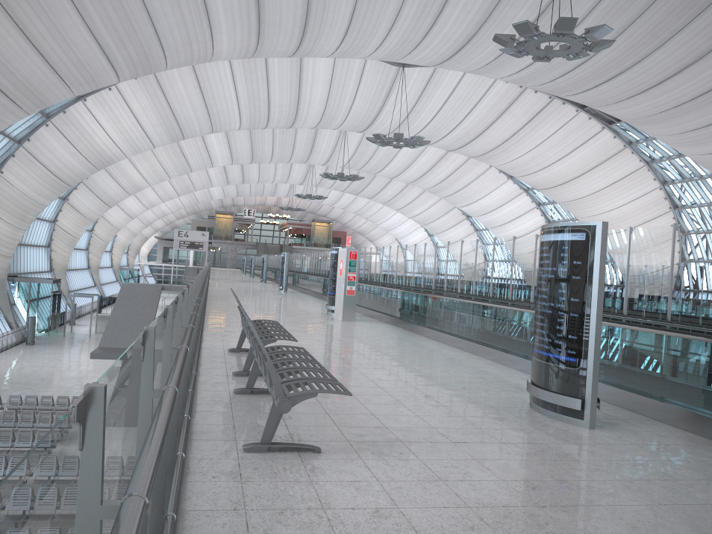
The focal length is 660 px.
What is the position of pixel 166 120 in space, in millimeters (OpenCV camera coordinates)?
(-12329, -9522, 42983)

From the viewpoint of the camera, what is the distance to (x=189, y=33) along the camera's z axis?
26.8m

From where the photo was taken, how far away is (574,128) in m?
45.6

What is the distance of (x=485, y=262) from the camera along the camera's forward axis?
49.2 ft

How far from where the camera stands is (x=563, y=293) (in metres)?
6.26

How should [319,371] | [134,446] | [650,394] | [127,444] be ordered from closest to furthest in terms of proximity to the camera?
1. [127,444]
2. [134,446]
3. [319,371]
4. [650,394]

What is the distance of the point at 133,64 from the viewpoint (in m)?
27.9

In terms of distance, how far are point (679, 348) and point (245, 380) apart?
4.46m

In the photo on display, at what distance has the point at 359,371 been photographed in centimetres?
848

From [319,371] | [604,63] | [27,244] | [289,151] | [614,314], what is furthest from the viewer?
[289,151]

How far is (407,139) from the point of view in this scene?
40.1 metres

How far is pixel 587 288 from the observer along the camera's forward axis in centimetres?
603

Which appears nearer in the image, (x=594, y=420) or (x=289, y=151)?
(x=594, y=420)

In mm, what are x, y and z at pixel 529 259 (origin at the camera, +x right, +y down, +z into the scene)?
(3393, -139, 12913)

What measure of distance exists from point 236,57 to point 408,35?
8.21m

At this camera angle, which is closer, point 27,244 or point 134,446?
point 134,446

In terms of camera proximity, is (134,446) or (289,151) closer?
(134,446)

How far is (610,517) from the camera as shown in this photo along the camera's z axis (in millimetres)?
3720

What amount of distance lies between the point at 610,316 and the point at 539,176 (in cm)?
4370

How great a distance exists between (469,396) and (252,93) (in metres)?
38.4

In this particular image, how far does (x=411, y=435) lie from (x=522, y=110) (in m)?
42.7

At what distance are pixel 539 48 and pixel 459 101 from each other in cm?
2220

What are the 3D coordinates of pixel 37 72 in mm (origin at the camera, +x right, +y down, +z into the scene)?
(-12236, -7475, 25476)
